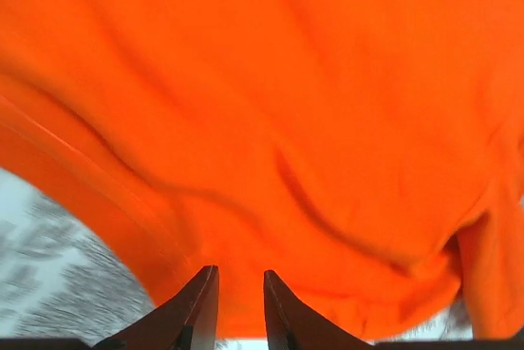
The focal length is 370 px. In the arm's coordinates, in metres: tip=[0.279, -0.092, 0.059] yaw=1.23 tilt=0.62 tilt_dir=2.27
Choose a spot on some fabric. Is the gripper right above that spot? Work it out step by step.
Fabric: at (217, 132)
Spot straight below the gripper: (208, 238)
Error right in the image ≈ 0.005 m
Error up in the image ≈ 0.052 m
Image right, in the arm's axes = (cos(yaw), sin(yaw)) = (cos(1.23), sin(1.23)) = (0.334, 0.942)
Image up, in the arm's axes = (-sin(yaw), cos(yaw)) = (-0.942, 0.334)
Move = error right × image right + error up × image up = 0.005 × (0.334, 0.942) + 0.052 × (-0.942, 0.334) = (-0.047, 0.022) m
Target = tip + move = (0.279, -0.092) + (-0.047, 0.022) = (0.232, -0.070) m
Distance to move = √((-0.047)² + 0.022²) = 0.052 m
Lined up (within 0.02 m)? 0.052 ≥ 0.02, so no
